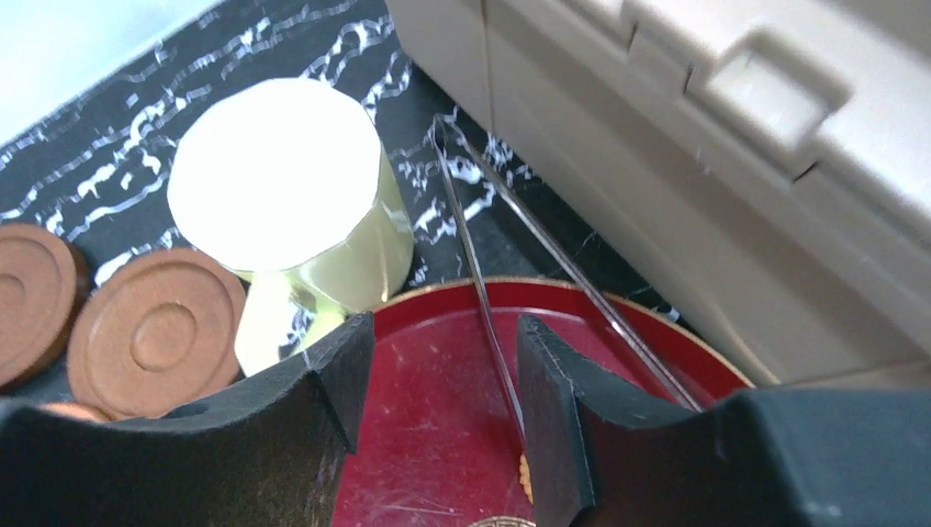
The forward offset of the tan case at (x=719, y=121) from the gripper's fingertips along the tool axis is 1 cm.
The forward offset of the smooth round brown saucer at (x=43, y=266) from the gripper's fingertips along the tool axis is 11 cm.
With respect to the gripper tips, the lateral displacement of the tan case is 6 cm right.
